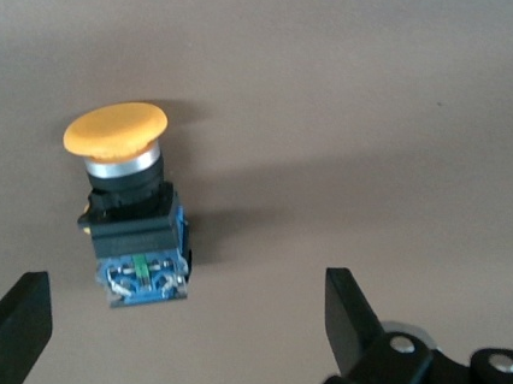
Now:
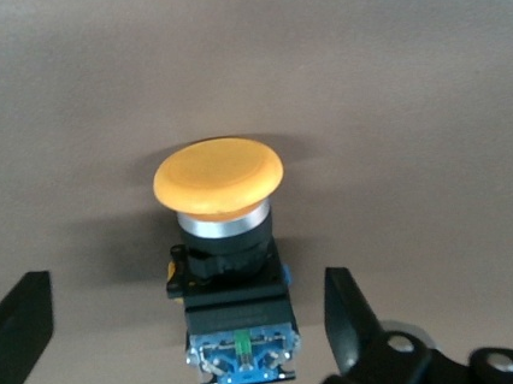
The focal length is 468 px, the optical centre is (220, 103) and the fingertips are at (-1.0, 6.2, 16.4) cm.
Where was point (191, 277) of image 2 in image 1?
[96, 211]
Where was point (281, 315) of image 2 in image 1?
[169, 243]
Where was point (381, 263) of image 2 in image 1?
[269, 209]
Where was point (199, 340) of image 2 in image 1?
[105, 263]
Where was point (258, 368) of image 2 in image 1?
[155, 289]
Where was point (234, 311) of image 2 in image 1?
[131, 239]
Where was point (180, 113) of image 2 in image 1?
[94, 86]
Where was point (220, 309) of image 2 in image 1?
[120, 238]
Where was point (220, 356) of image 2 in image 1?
[124, 278]
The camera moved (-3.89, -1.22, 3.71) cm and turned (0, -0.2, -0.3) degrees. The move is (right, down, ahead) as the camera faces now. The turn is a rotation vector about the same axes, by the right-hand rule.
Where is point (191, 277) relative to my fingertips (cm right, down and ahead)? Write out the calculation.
Match in image 1: (96, 211)
Lens distortion: small
Without the rotation = (96, 211) rotated by (0, 0.2, 0.3) degrees = (97, 210)
Disparity in x = 97 - 191 = -94 px
Pixels from centre = 97 - 220 = -123 px
Depth = (focal length · move right - pixels from centre · move ahead) / disparity = (468 · (-3.89) - (-123) · 3.71) / (-94) = (-1820.52 - (-456.33)) / (-94) = -1364.19 / (-94) = 14.5 cm
Right of the camera = (x - centre x) · depth / focal length = (191 - 220) · 14.5 / 468 = -0.9 cm
Down from the camera = (y - centre y) · depth / focal length = (277 - 103) · 14.5 / 468 = 5.4 cm
Offset = (right, down, depth) - fingertips = (-0.9, 5.4, 14.5) - (-1.0, 6.2, 16.4) = (0.1, -0.8, -1.9) cm
Would closing now pinch that exact spot? yes
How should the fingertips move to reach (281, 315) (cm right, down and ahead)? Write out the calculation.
Match in image 1: (169, 243)
Lens distortion: small
Without the rotation = (169, 243) rotated by (0, 0.2, 0.3) degrees = (170, 243)
Disparity in x = 170 - 281 = -111 px
Pixels from centre = 170 - 220 = -50 px
Depth = (focal length · move right - pixels from centre · move ahead) / disparity = (468 · (-3.89) - (-50) · 3.71) / (-111) = (-1820.52 - (-185.5)) / (-111) = -1635.02 / (-111) = 14.7 cm
Right of the camera = (x - centre x) · depth / focal length = (281 - 220) · 14.7 / 468 = 1.9 cm
Down from the camera = (y - centre y) · depth / focal length = (315 - 103) · 14.7 / 468 = 6.7 cm
Offset = (right, down, depth) - fingertips = (1.9, 6.7, 14.7) - (-1.0, 6.2, 16.4) = (2.9, 0.5, -1.7) cm
Would closing now pinch that exact spot? maybe
